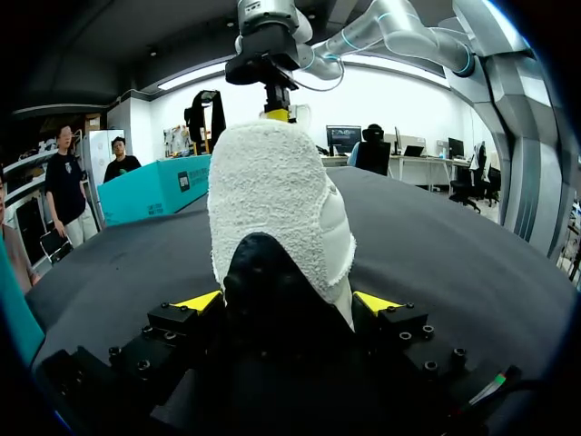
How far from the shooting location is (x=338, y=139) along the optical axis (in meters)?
2.89

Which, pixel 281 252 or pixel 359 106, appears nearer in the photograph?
pixel 281 252

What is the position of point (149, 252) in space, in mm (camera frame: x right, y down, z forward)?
(-207, 45, 227)

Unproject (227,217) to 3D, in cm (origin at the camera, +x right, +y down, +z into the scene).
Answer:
(-2.7, -0.2, 8.0)

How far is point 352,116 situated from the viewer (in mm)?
2822

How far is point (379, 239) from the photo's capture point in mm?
207

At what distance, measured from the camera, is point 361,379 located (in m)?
0.06

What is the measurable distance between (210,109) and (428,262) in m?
2.78

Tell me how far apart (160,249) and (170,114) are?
3.88 metres

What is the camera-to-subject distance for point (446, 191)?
3.11m

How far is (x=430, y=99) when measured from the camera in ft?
8.39

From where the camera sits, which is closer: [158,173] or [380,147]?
[158,173]

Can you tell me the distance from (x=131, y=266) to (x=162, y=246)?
0.06m

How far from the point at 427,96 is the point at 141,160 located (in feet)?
19.02

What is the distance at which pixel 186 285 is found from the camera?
15.8 cm

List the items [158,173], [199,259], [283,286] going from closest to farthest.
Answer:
[283,286], [199,259], [158,173]

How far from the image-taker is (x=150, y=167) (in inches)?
14.12

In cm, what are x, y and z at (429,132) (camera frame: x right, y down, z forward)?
(287.5, -184.4, 280.9)

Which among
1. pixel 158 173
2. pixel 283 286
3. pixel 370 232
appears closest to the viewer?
pixel 283 286

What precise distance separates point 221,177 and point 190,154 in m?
3.47

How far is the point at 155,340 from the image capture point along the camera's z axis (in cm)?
5.0

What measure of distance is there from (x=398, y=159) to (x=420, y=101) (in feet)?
5.40
